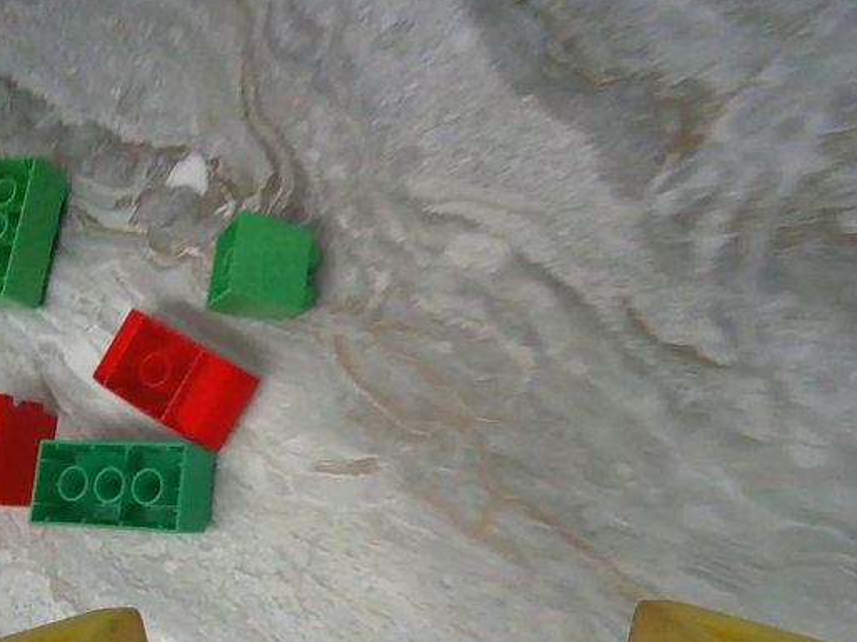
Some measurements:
Pretend the robot grabs the long green plastic brick at (19, 194) and brings it to the small green plastic studded brick at (267, 257). Does the gripper carry it left or right in the frame?
Options: left | right
right

In the image, which vertical direction moves the gripper toward the long green plastic brick at (19, 194)?
Options: down | up
up

Would the fingertips end up beyond the small green plastic studded brick at (267, 257) if the gripper moved forward exactly 10 cm?
Options: No | Yes
No

As seen in this image, should the gripper go down or up to get clear of the small green plastic studded brick at (267, 257)?
Options: up | down
down

